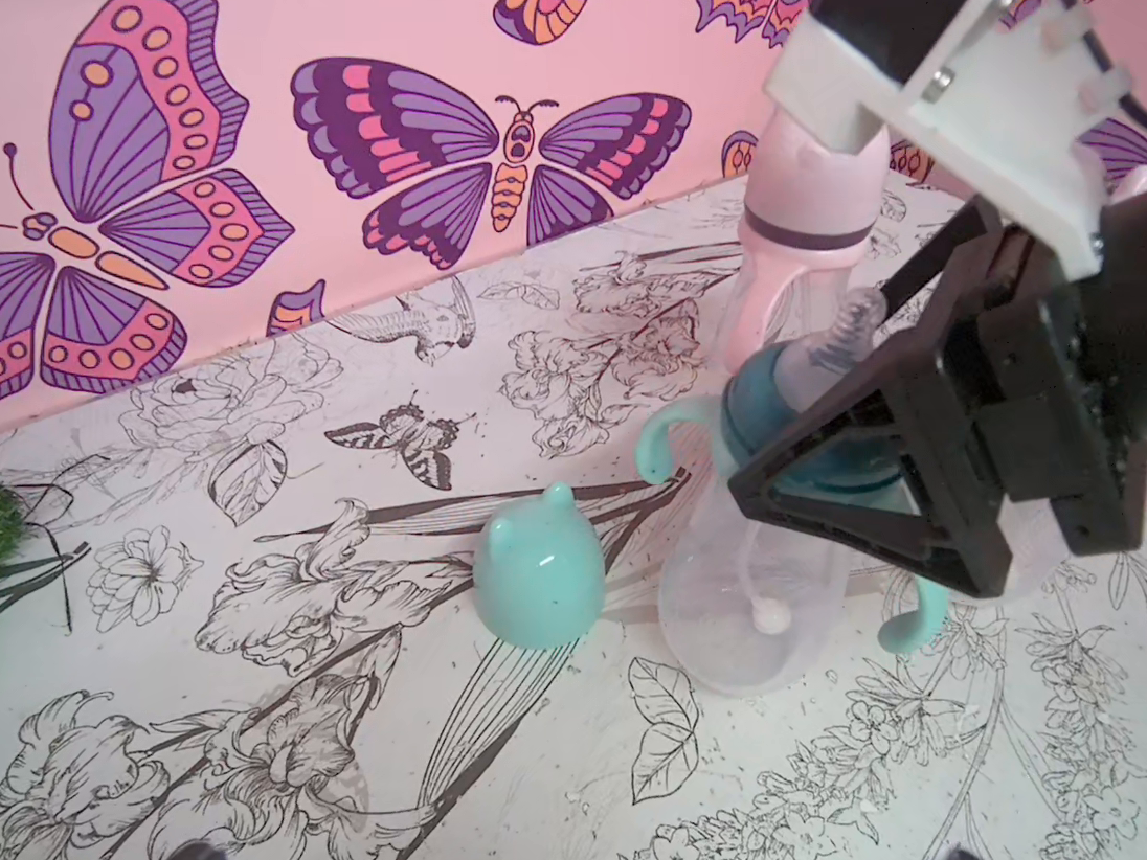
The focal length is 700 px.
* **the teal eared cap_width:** 66 mm
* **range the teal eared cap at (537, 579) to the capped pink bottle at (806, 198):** 216 mm
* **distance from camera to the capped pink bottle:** 343 mm
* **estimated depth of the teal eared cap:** 326 mm
